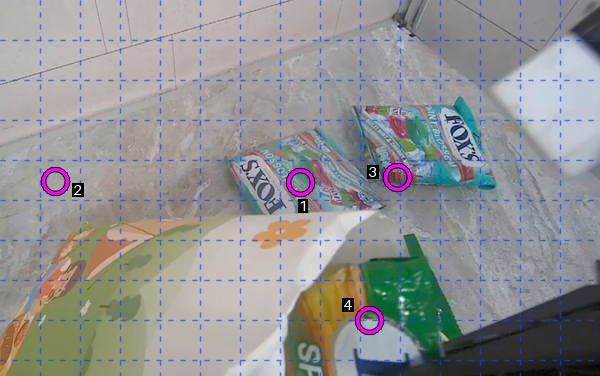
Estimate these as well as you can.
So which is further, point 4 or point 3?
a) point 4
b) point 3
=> b) point 3
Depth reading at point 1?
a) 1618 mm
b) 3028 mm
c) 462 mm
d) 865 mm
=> c) 462 mm
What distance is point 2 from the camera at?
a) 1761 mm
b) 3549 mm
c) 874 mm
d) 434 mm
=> d) 434 mm
